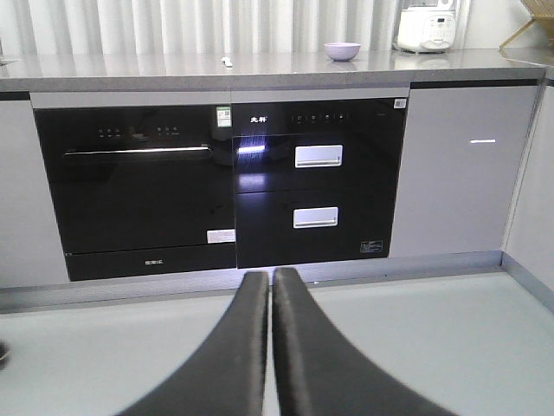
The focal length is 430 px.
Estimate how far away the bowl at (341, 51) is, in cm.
151.8
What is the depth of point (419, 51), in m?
1.786
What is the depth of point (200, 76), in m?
1.290
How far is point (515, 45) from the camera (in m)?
2.008
